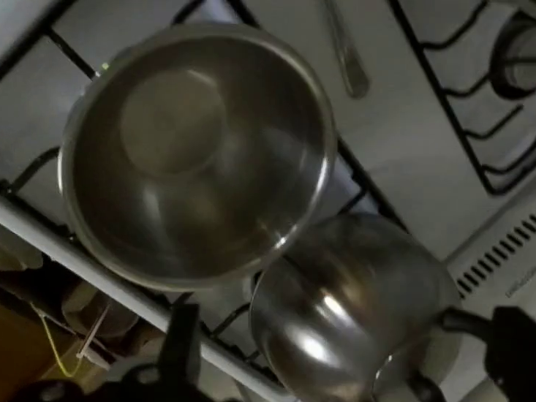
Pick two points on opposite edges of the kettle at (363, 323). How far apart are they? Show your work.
Physical span ≈ 17.9 cm
Edge pixels: (275, 373), (450, 275)
Span in the image = √((450 - 275)² + (373 - 275)²) = 201 px
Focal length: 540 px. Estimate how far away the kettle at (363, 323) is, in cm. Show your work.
Depth = focal length × physical span / span in the image = 540 × 17.9 / 201 = 48.1 cm
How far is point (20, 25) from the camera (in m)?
0.360
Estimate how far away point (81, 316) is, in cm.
71.6
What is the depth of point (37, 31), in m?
0.368
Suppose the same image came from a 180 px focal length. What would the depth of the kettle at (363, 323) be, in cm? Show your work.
Depth = focal length × physical span / span in the image = 180 × 17.9 / 201 = 16.0 cm
